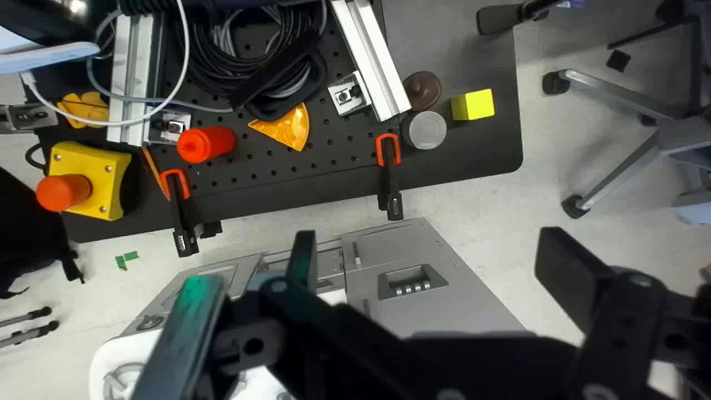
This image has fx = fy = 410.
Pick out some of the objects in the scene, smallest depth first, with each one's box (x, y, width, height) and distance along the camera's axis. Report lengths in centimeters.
red cylinder: [177, 126, 59, 37], 41.0 cm
yellow emergency stop box: [49, 142, 83, 79], 46.1 cm
black cable bundle: [188, 2, 138, 96], 46.3 cm
yellow cube: [450, 89, 45, 32], 46.7 cm
brown round lid: [403, 71, 39, 41], 48.6 cm
orange black clamp: [160, 169, 39, 88], 49.3 cm
orange black clamp: [375, 133, 29, 88], 49.5 cm
office chair: [543, 0, 168, 219], 77.2 cm
gray machine cabinet: [121, 218, 403, 119], 84.6 cm
black backpack: [0, 168, 84, 131], 114.6 cm

